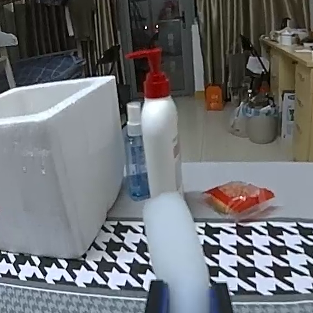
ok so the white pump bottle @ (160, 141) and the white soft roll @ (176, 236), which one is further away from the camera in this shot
The white pump bottle.
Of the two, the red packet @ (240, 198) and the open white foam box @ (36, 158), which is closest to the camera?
The open white foam box.
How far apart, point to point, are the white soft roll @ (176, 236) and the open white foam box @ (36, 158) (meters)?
0.210 m.
